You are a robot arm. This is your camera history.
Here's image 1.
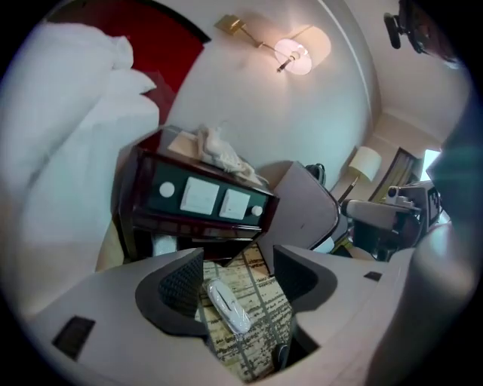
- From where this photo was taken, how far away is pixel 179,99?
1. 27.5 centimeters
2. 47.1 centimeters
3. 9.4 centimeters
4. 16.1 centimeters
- 2. 47.1 centimeters
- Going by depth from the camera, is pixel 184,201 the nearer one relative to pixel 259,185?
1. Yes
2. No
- 1. Yes
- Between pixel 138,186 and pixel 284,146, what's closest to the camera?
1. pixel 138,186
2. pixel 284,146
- 1. pixel 138,186
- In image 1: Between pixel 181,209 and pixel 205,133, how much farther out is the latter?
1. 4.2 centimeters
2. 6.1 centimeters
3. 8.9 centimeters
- 3. 8.9 centimeters
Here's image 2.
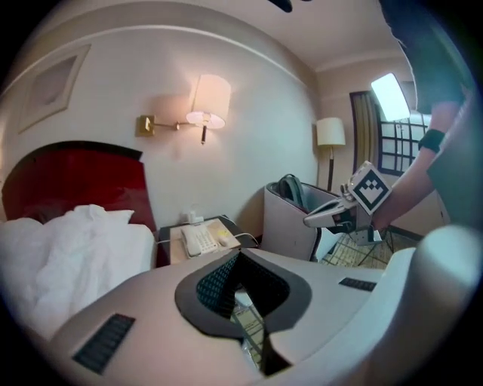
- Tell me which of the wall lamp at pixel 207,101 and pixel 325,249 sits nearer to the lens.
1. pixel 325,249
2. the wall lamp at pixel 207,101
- 2. the wall lamp at pixel 207,101
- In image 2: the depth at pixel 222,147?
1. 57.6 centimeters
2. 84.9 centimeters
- 2. 84.9 centimeters
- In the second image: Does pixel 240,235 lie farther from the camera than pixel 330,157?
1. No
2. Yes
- 1. No
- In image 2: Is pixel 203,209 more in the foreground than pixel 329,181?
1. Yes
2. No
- 1. Yes
